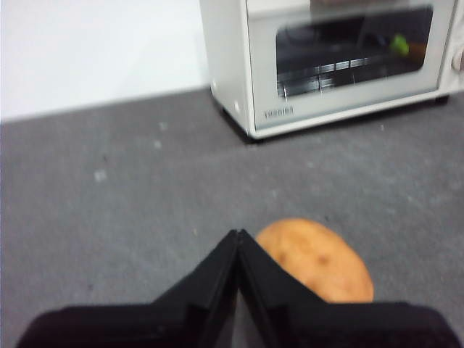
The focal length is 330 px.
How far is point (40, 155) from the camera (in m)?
0.50
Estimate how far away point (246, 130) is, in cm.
44.7
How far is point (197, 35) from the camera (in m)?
0.71
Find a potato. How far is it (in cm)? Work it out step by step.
Location: (315, 258)
Edges: (272, 223), (373, 299)
Size in the image = √((373 - 272)² + (299 - 223)²) = 126 px
Real size ≈ 8.3 cm
Depth = focal length · real size / size in the image = 330 · 8.3 / 126 = 21.7 cm
